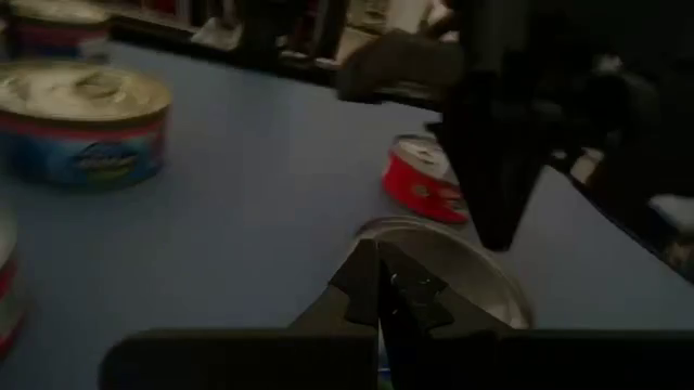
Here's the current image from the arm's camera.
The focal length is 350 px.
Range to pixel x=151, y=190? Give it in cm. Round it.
about 20 centimetres

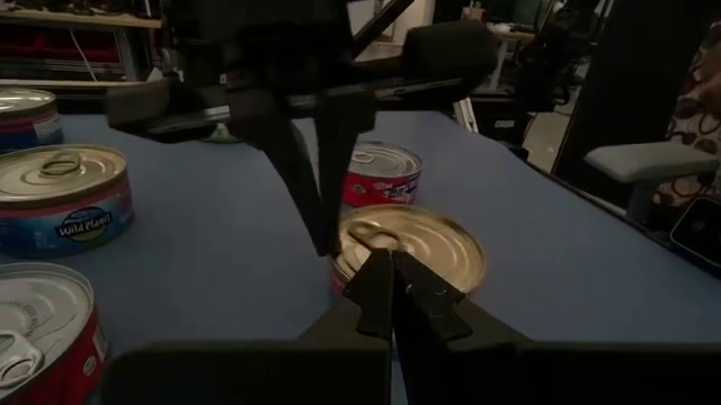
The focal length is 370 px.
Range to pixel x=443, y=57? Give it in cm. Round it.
about 15 centimetres

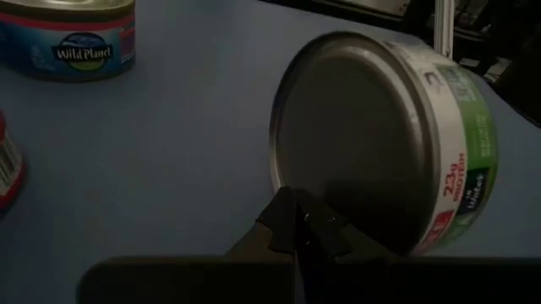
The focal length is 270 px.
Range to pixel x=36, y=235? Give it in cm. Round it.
about 10 centimetres

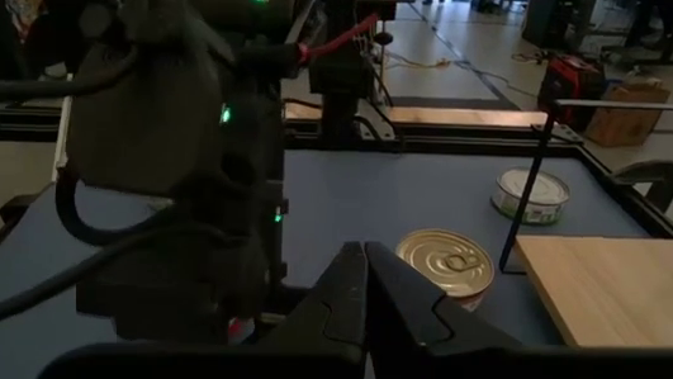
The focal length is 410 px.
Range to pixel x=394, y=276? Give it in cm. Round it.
about 8 centimetres

